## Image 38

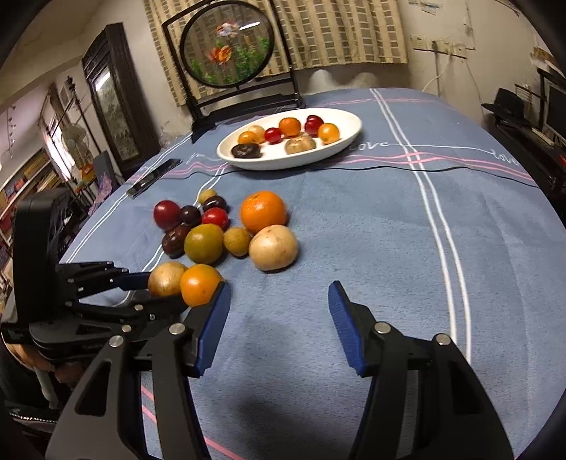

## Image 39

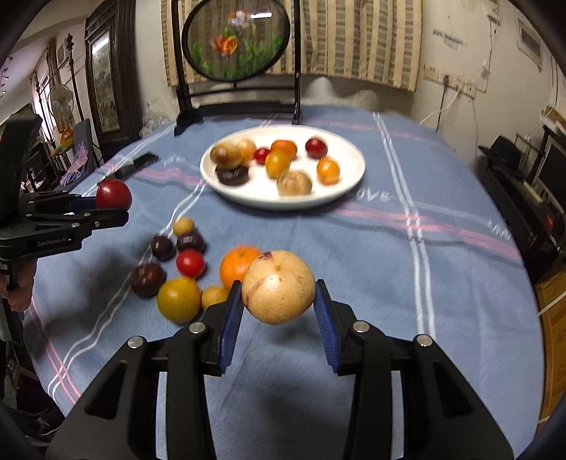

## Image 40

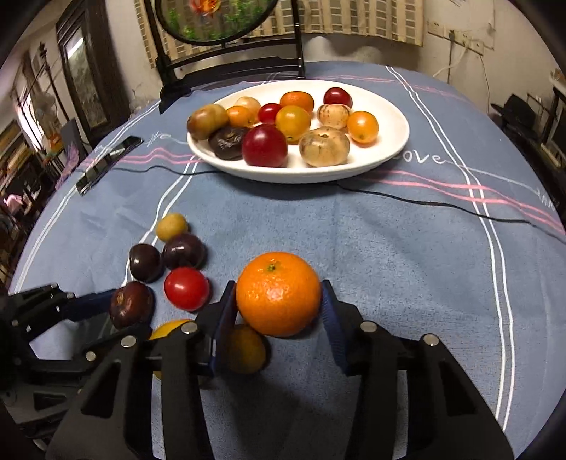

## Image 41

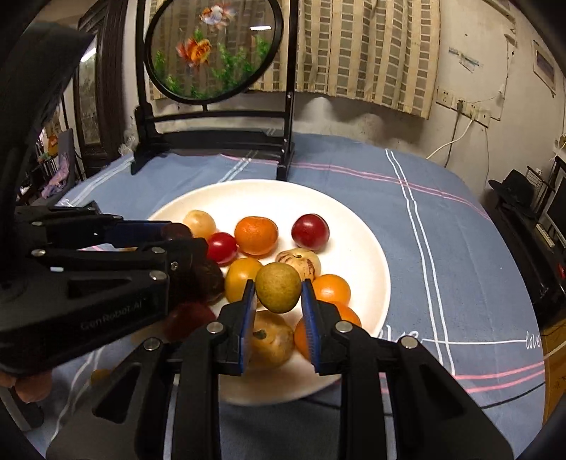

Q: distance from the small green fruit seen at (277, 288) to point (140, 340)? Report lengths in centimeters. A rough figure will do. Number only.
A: 12
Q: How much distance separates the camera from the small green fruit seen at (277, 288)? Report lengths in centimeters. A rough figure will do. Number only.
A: 11
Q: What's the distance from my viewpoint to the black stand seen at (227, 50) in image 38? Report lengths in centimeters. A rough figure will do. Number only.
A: 45
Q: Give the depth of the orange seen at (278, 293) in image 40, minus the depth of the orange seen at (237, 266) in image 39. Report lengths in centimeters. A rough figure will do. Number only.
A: -8
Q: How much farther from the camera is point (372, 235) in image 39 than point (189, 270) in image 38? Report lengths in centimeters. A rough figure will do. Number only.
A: 7
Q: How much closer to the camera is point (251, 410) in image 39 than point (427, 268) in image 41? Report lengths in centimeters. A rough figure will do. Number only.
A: 9
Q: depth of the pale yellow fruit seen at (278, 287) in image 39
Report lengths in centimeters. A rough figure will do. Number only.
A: 10
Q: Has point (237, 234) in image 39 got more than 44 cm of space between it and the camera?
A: No.
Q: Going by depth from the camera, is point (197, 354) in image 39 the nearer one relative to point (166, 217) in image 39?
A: Yes.
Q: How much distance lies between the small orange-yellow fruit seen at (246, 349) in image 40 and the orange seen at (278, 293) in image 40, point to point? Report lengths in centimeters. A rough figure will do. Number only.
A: 3
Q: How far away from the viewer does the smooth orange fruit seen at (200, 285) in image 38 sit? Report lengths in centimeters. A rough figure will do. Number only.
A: 15
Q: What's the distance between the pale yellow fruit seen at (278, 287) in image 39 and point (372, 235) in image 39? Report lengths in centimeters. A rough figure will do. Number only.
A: 17
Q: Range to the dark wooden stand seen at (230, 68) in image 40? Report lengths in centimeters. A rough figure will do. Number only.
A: 39
